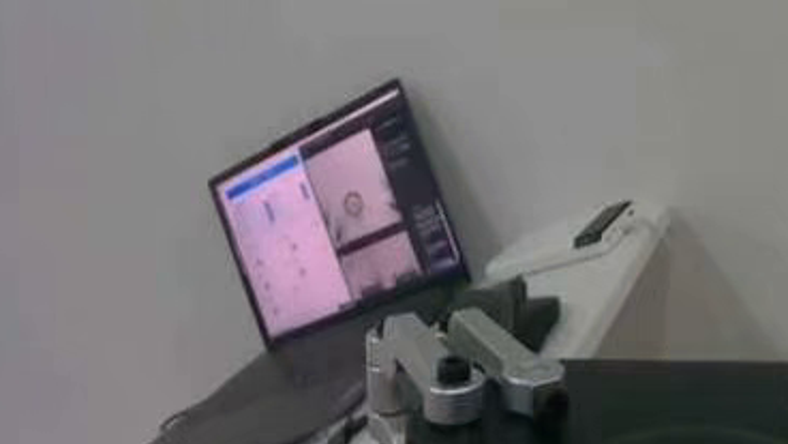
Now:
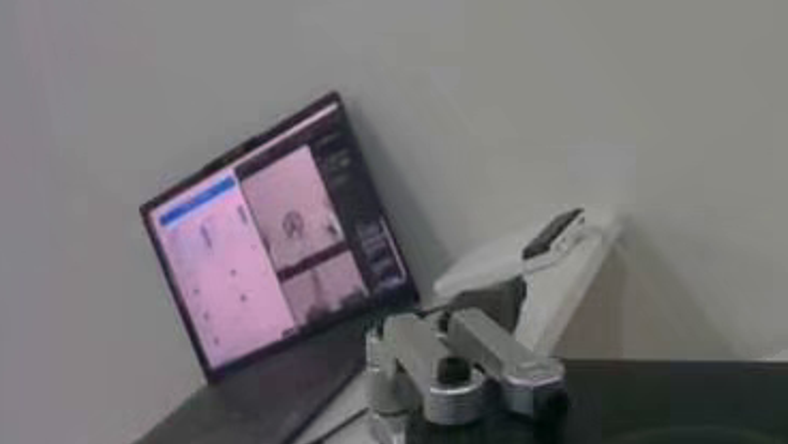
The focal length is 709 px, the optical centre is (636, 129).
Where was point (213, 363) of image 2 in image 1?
[272, 332]
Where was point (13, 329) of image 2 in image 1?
[88, 290]
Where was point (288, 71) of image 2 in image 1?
[353, 57]
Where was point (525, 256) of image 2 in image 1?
[577, 244]
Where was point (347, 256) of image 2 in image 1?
[403, 236]
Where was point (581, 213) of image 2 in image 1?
[630, 205]
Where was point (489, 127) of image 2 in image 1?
[544, 118]
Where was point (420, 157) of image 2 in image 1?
[476, 144]
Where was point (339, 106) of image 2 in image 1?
[399, 92]
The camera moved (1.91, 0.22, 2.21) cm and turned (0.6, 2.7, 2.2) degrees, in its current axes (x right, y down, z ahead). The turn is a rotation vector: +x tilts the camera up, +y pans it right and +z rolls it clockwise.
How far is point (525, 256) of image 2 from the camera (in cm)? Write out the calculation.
Same point in image 1: (577, 244)
Lens distortion: small
Corrected for the turn = (577, 244) rotated by (-0.6, -2.7, -2.2) degrees = (548, 255)
Disparity in x = 548 - 525 = 23 px
Pixels from centre = 548 - 636 = -88 px
Depth = (focal length * move right - pixels from centre * move ahead) / disparity = (709 * 1.91 - (-88) * 2.21) / 23 = (1354.19 - (-194.48)) / 23 = 1548.67 / 23 = 67.3 cm
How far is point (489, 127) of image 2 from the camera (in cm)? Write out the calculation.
Same point in image 1: (544, 118)
Lens distortion: small
Corrected for the turn = (544, 118) rotated by (-0.6, -2.7, -2.2) degrees = (510, 130)
Disparity in x = 510 - 489 = 21 px
Pixels from centre = 510 - 636 = -126 px
Depth = (focal length * move right - pixels from centre * move ahead) / disparity = (709 * 1.91 - (-126) * 2.21) / 21 = (1354.19 - (-278.46)) / 21 = 1632.65 / 21 = 77.7 cm
